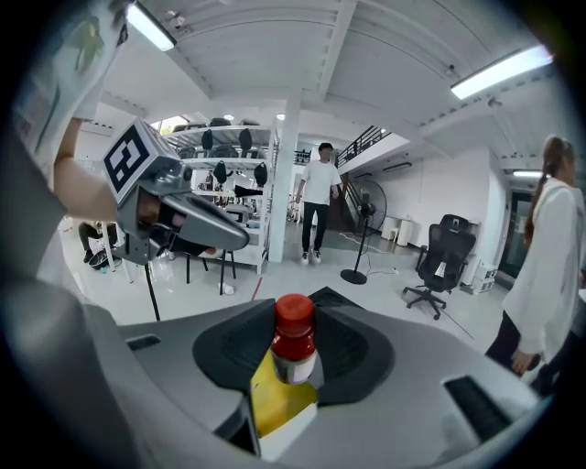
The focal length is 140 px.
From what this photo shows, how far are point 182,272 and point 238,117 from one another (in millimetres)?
7531

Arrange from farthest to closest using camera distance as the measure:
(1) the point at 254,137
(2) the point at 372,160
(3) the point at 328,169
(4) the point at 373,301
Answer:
1. (2) the point at 372,160
2. (3) the point at 328,169
3. (1) the point at 254,137
4. (4) the point at 373,301

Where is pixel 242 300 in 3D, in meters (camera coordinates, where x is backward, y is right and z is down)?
(-1.284, -0.533, 0.709)

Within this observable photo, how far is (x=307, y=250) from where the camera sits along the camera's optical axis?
2379 mm

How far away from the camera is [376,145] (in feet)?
10.562

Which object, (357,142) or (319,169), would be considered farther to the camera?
(357,142)

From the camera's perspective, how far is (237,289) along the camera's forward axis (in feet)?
4.706

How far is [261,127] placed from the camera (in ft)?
4.609

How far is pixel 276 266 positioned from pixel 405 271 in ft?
8.213

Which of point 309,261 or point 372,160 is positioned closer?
point 309,261

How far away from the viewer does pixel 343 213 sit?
4656mm

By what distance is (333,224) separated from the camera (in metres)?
4.400

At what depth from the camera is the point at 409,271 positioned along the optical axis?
2287mm

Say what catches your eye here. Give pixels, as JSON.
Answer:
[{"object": "small bottle", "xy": [294, 341]}]

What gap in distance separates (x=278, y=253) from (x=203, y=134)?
2.037 metres

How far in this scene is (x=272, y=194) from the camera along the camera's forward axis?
2060 millimetres

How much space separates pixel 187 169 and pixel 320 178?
2.204 metres

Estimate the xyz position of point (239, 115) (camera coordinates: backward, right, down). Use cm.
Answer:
(-536.9, -269.2, -570.7)
